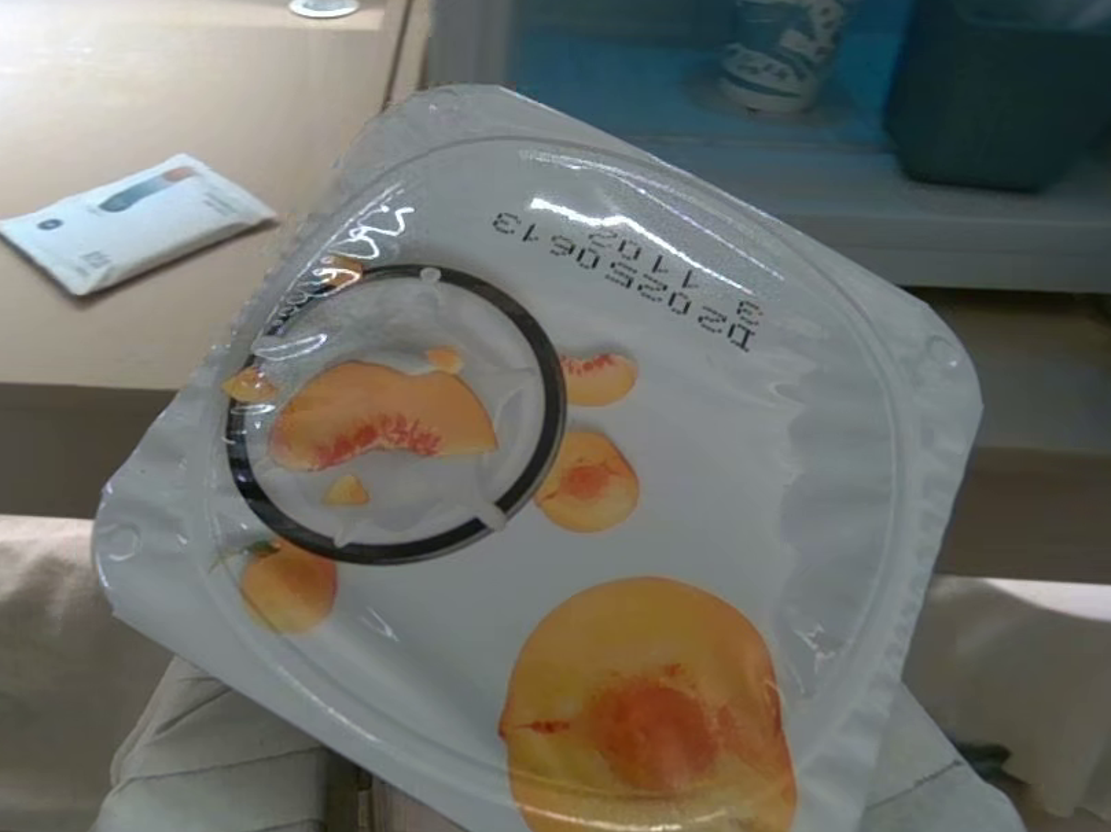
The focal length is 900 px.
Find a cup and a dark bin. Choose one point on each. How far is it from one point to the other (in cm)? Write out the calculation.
Cup: at (779, 52), depth ≈ 45.5 cm
Dark bin: at (1011, 91), depth ≈ 39.2 cm
Offset in the image plane ≈ 9.2 cm
Depth offset = 45.5 − 39.2 = 6.3 cm
Distance = √(offset in the image plane² + depth offset²) = √(9.2² + 6.3²) = 11.2 cm
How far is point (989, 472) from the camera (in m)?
0.40
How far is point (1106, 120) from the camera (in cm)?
39.9
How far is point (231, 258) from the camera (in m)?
0.47
